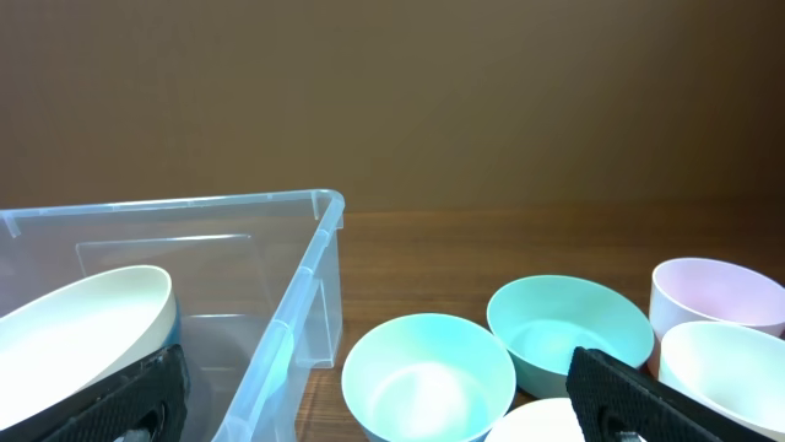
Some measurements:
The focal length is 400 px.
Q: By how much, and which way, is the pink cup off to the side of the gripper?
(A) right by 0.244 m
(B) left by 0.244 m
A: A
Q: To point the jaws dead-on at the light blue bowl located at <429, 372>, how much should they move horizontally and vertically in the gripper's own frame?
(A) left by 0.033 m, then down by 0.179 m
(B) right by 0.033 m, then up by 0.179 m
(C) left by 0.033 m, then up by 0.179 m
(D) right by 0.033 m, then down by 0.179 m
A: D
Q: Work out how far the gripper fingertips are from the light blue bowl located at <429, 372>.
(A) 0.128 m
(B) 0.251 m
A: B
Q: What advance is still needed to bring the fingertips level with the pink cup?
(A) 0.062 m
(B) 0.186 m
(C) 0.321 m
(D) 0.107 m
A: B
